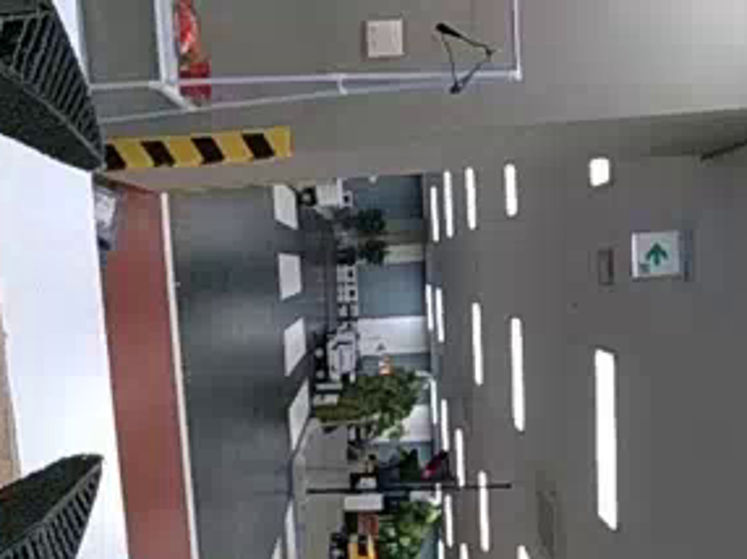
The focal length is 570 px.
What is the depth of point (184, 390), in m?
3.245
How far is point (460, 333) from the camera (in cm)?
906.6
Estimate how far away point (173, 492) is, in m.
2.970
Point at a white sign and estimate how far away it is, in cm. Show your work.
Location: (654, 246)
Opposite edges: (633, 254), (683, 254)
Size in pixels = 683 - 633 = 50 px
Actual size ≈ 24.5 cm
Distance from the camera = focal length * actual size / size in pixels = 570 * 24.5 / 50 = 279.3 cm
